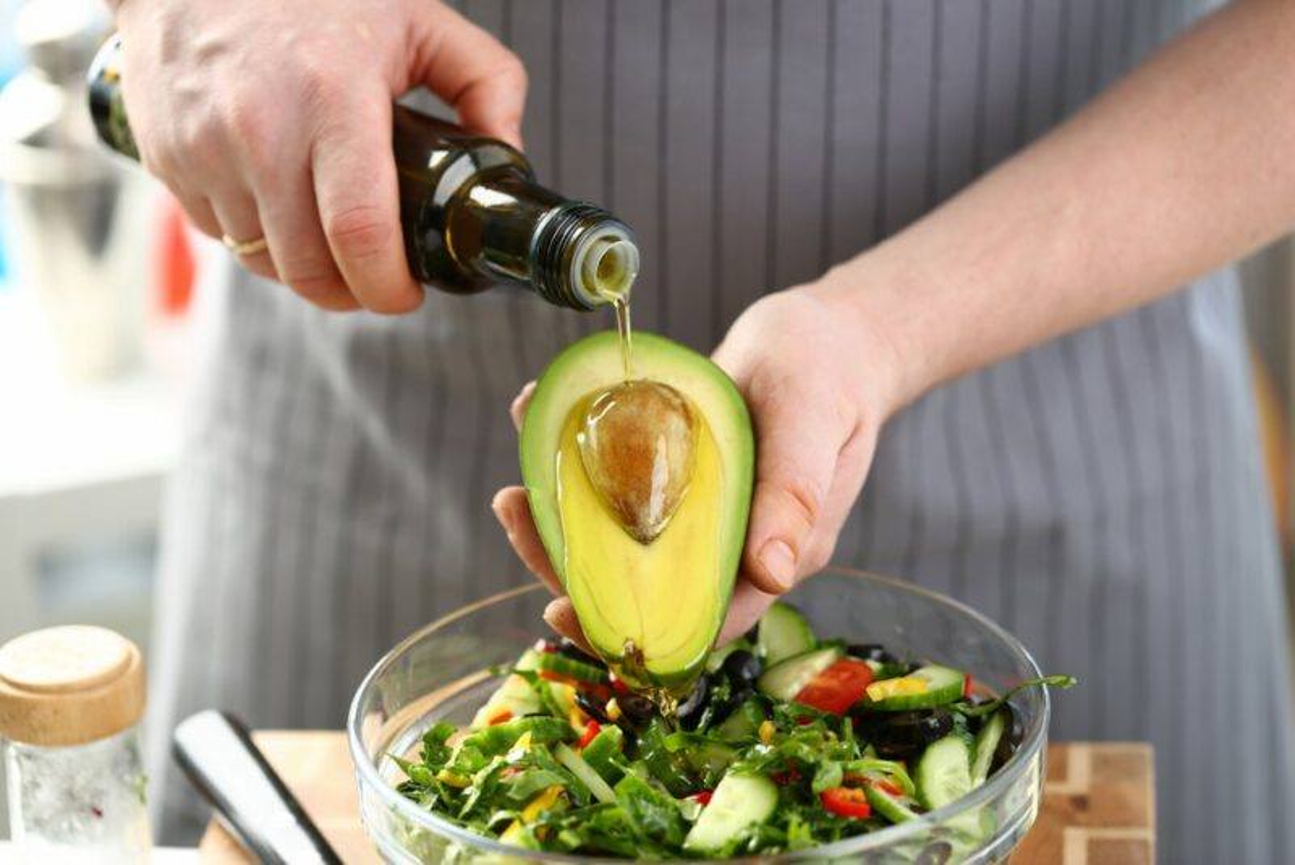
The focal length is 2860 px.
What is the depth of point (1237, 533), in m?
1.248
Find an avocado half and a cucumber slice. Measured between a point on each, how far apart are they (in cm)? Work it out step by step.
Avocado half: pixel (601, 549), depth ≈ 90.7 cm
Cucumber slice: pixel (929, 697), depth ≈ 92.2 cm
Difference across the image ≈ 11.6 cm
Depth difference = 92.2 - 90.7 = 1.5 cm
Total distance = sqrt(difference across the image^2 + depth difference^2) = sqrt(11.6^2 + 1.5^2) = 11.7 cm
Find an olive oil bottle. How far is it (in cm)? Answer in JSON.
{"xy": [463, 208], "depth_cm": 96.4}
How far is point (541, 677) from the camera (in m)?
0.961
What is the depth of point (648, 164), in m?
1.152
